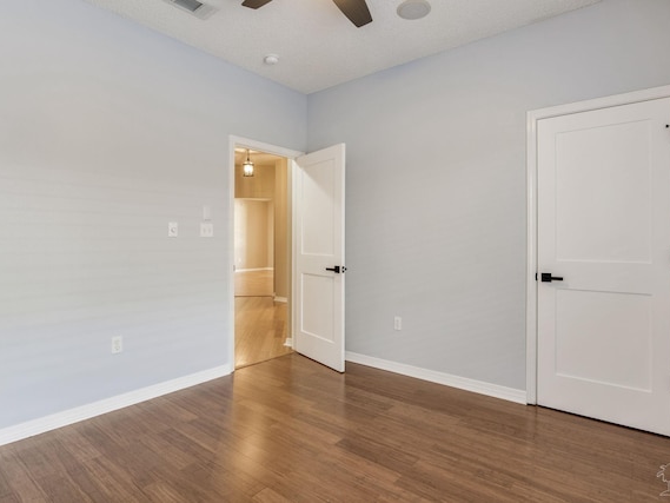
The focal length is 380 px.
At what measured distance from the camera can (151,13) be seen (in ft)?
9.13

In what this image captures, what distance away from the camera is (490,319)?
2.99 m

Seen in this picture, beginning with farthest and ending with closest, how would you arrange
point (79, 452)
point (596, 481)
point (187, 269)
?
point (187, 269) → point (79, 452) → point (596, 481)

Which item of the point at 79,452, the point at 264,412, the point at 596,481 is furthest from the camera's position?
the point at 264,412

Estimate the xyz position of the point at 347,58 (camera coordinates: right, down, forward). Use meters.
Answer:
(0.12, -1.74, 3.39)

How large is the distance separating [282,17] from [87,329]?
8.64 feet

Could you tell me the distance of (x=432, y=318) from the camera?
131 inches

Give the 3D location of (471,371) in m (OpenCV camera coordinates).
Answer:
(1.14, 1.00, 3.09)

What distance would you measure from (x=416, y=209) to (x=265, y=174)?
21.7 feet

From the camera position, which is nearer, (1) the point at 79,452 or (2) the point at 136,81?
(1) the point at 79,452

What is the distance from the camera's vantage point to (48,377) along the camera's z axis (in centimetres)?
253

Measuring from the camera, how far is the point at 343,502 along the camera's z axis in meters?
1.77

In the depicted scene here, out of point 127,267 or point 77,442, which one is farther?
point 127,267

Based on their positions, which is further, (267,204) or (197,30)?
(267,204)

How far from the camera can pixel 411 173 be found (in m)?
3.44

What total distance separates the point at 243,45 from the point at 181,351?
104 inches

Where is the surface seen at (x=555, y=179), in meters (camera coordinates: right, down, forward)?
(1.61, -0.52, 2.70)

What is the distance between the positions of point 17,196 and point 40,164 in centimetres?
25

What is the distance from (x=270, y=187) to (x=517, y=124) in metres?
7.20

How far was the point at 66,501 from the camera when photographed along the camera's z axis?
72.4 inches

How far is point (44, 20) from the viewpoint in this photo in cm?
250

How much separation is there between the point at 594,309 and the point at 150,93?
145 inches

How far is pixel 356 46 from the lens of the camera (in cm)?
317
